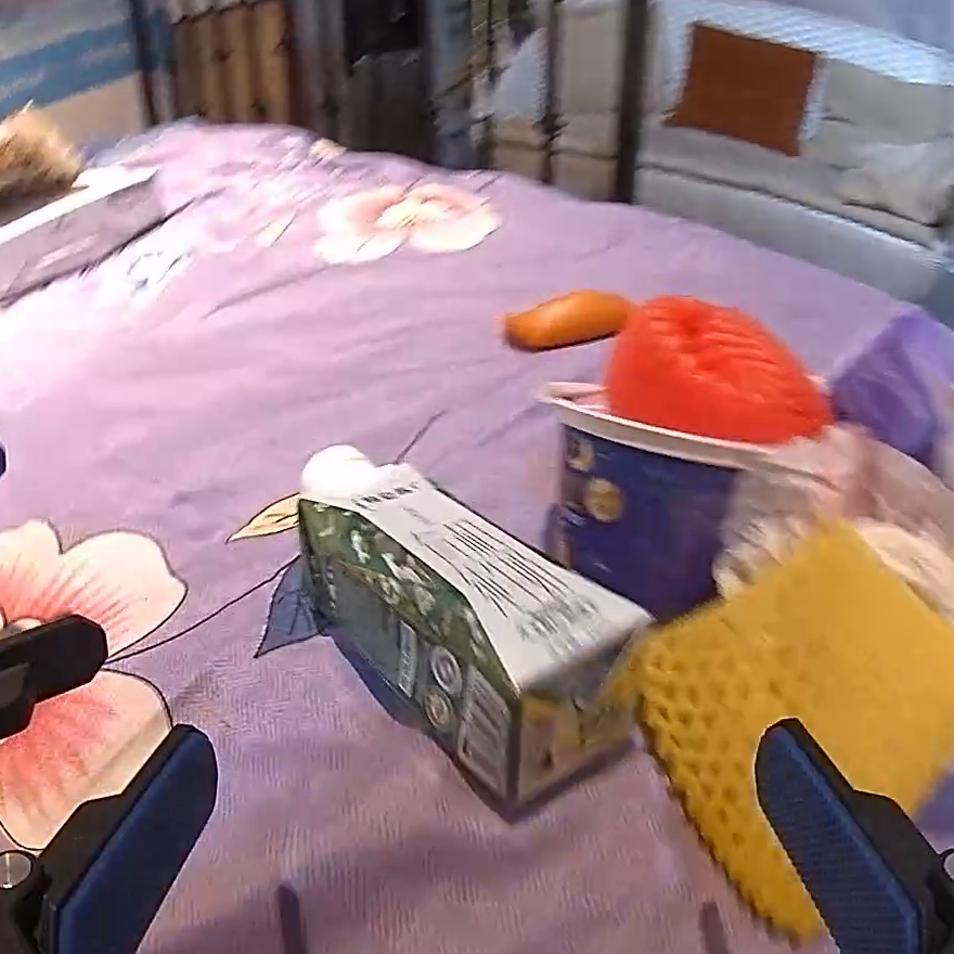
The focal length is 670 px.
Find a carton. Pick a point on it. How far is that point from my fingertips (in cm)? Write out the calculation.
Where the fingertips would meet: pixel (490, 728), depth ≈ 12.9 cm
Carton: pixel (463, 631), depth ≈ 16.1 cm
Forward = object depth - fingertip depth = 16.1 - 12.9 = 3.2 cm
Right of the fingertips ≈ -0.6 cm
Down from the fingertips ≈ -1.5 cm
Distance = √(forward² + right² + down²) = √(3.2² + (-0.6)² + (-1.5)²) = 3.6 cm
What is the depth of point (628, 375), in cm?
21.2
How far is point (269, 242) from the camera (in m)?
0.48
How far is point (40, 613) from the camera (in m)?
0.23
